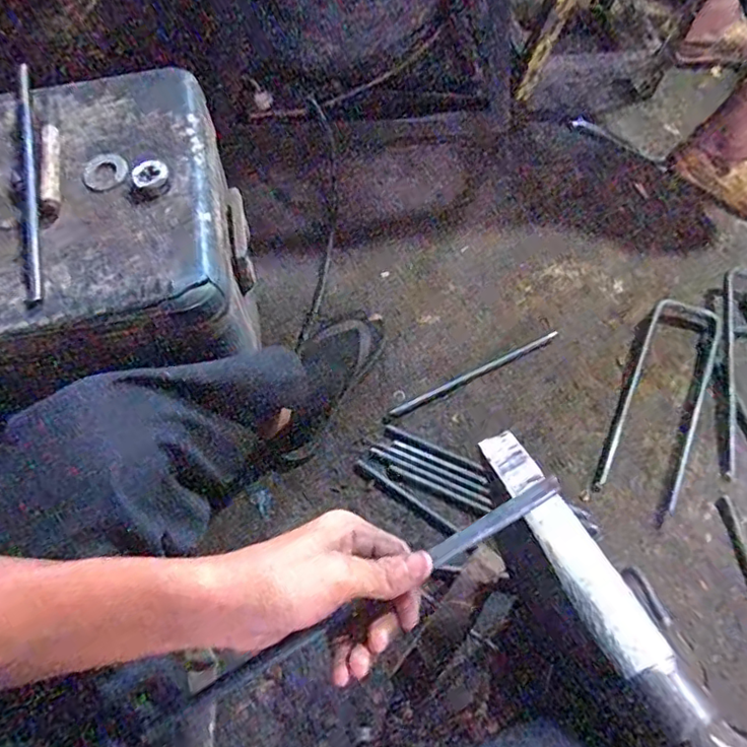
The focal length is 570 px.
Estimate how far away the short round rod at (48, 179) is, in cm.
56.3
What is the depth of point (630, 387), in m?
0.88
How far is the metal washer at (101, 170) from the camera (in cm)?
58.2
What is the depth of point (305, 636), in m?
0.35
